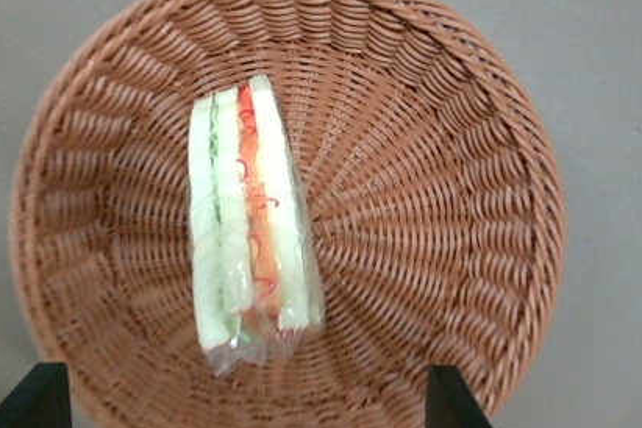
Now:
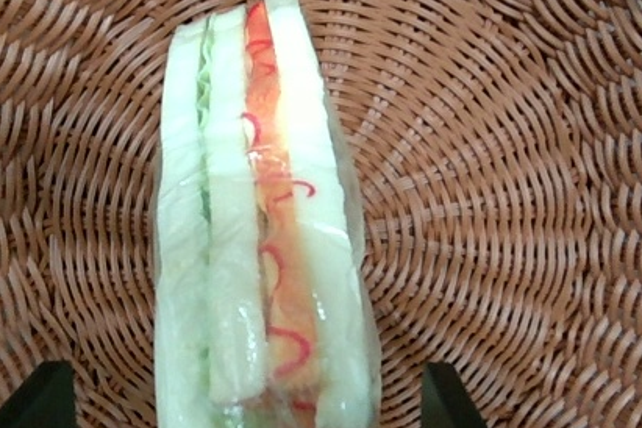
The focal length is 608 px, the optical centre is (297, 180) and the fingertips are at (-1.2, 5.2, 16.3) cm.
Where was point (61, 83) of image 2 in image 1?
[120, 137]
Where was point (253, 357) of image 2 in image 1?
[245, 288]
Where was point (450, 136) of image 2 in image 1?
[373, 164]
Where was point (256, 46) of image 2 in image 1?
[245, 113]
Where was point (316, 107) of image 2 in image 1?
[280, 154]
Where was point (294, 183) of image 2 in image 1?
[267, 199]
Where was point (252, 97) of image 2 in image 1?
[242, 149]
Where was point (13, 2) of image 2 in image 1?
[94, 92]
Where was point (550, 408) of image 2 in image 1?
[449, 341]
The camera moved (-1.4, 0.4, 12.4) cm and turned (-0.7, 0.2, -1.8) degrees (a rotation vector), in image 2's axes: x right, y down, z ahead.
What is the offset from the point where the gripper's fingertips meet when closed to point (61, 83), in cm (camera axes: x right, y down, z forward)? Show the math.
In image 1: (120, 137)
Lens distortion: small
Without the rotation = (120, 137) rotated by (0.7, -0.2, 1.8) degrees = (119, 124)
Shift in x = 119 - 61 = 58 px
Pixels from centre = 119 - 297 = -178 px
Depth = (focal length * move right - pixels from centre * move ahead) / shift = (608 * (-1.4) - (-178) * 12.4) / 58 = (-851.2 - (-2207.2)) / 58 = 1356 / 58 = 23.4 cm
Right of the camera = (x - centre x) * depth / focal length = (61 - 297) * 23.4 / 608 = -9.1 cm
Down from the camera = (y - centre y) * depth / focal length = (83 - 180) * 23.4 / 608 = -3.7 cm
Offset = (right, down, depth) - fingertips = (-9.1, -3.7, 23.4) - (-1.2, 5.2, 16.3) = (-7.9, -8.9, 7.1) cm
Between the fingers? no
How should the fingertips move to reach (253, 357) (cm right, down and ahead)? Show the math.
In image 1: (245, 288)
Lens distortion: small
Without the rotation = (245, 288) rotated by (0.7, -0.2, 1.8) degrees = (240, 279)
Shift in y = 279 - 357 = -78 px
Pixels from centre = 279 - 180 = 99 px
Depth = (focal length * move down - pixels from centre * move ahead) / shift = (608 * 0.4 - 99 * 12.4) / (-78) = (243.2 - 1227.6) / (-78) = -984.4 / (-78) = 12.6 cm
Right of the camera = (x - centre x) * depth / focal length = (253 - 297) * 12.6 / 608 = -0.9 cm
Down from the camera = (y - centre y) * depth / focal length = (357 - 180) * 12.6 / 608 = 3.7 cm
Offset = (right, down, depth) - fingertips = (-0.9, 3.7, 12.6) - (-1.2, 5.2, 16.3) = (0.3, -1.5, -3.7) cm
Between the fingers? no
